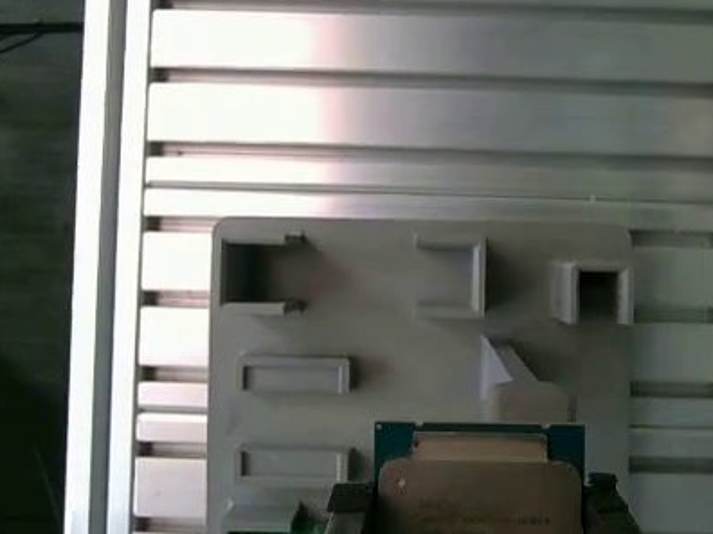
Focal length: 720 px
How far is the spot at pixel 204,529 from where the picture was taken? 39.4 centimeters
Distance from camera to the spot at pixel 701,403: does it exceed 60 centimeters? No
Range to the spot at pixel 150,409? 39.8 centimeters
